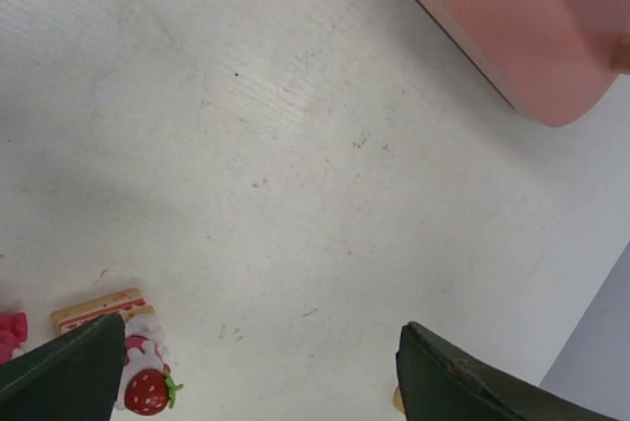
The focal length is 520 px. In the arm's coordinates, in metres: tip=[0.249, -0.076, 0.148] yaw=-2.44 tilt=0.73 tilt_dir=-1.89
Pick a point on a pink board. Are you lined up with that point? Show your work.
Pink board: pixel (538, 19)
Spot straight below the gripper: (97, 191)
Error right in the image ≈ 0.295 m
Error up in the image ≈ 0.064 m
Image right, in the arm's axes = (cos(yaw), sin(yaw)) = (cos(-2.44), sin(-2.44)) = (-0.764, -0.645)
Image up, in the arm's axes = (-sin(yaw), cos(yaw)) = (0.645, -0.764)
Move = error right * image right + error up * image up = 0.295 * (-0.764, -0.645) + 0.064 * (0.645, -0.764) = (-0.184, -0.239) m
New position = tip + move = (0.249, -0.076) + (-0.184, -0.239) = (0.065, -0.315) m
Length of the move = sqrt((-0.184)^2 + (-0.239)^2) = 0.302 m
Lined up (within 0.02 m)? 0.302 >= 0.02, so no
